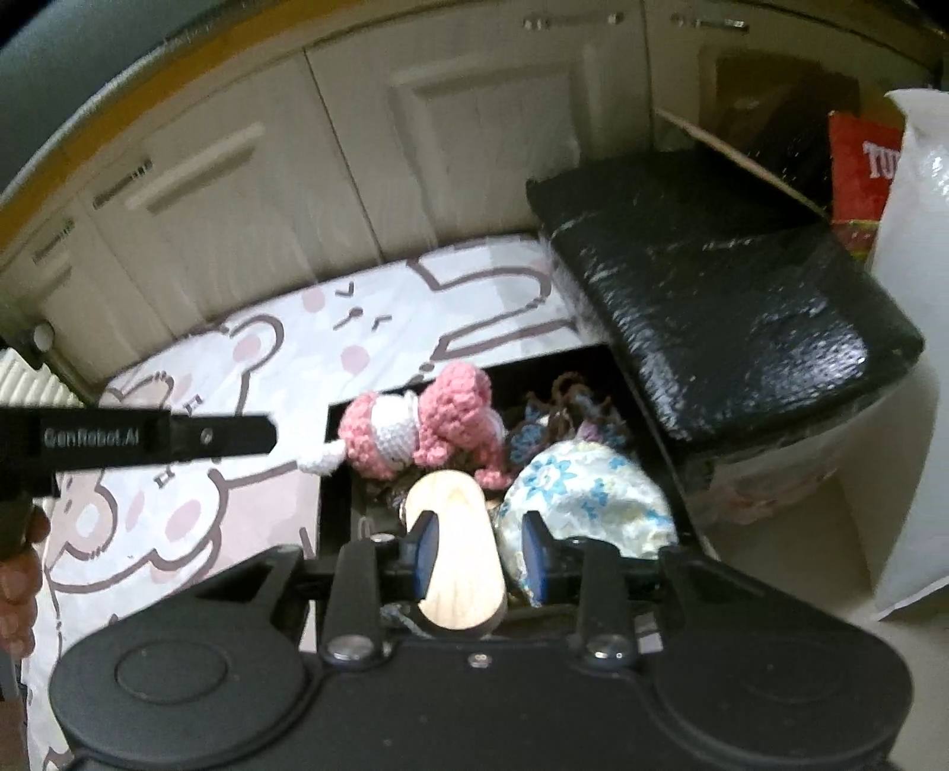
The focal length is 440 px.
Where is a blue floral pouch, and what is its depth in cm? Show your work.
Position in the image: (588, 491)
Endpoints: (497, 542), (653, 482)
Span in pixels = sqrt((653 - 497)^2 + (542 - 482)^2) = 167 px
True span ≈ 8.6 cm
Distance from the camera = focal length * true span / span in pixels = 440 * 8.6 / 167 = 22.7 cm
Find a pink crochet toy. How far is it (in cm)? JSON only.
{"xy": [387, 432], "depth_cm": 25.6}
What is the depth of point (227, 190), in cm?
40.0
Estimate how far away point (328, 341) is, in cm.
45.2
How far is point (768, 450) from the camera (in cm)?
23.0
